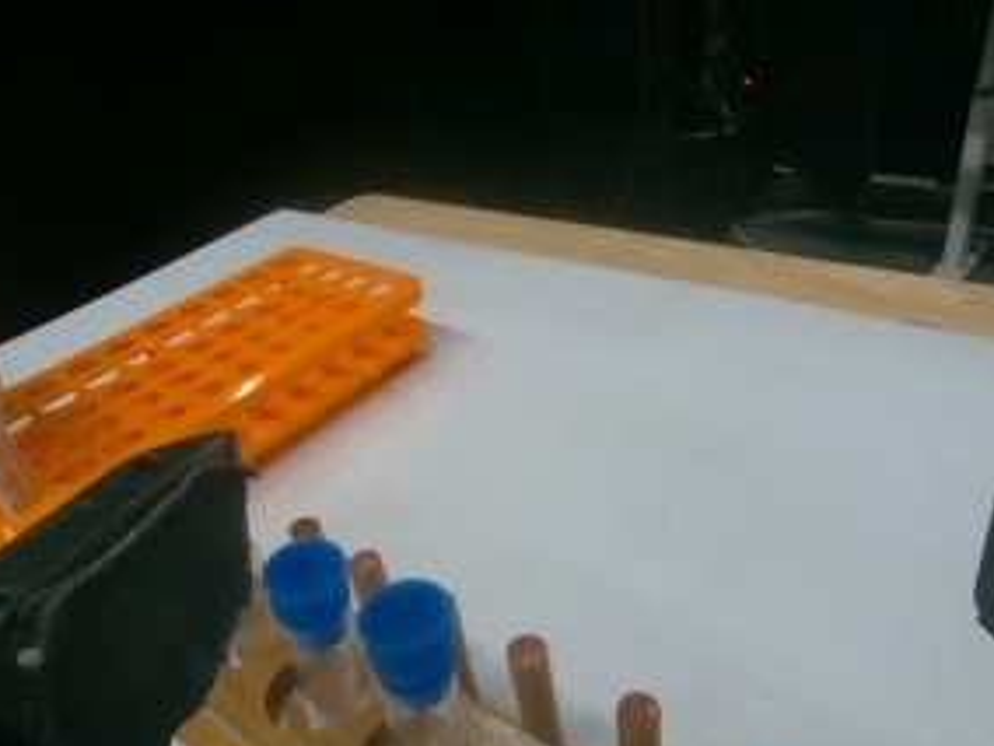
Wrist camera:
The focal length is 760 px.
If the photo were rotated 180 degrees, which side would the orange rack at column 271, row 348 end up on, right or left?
right
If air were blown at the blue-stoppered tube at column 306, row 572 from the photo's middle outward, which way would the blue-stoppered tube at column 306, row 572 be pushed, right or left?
left
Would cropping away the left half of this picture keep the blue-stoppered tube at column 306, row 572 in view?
no
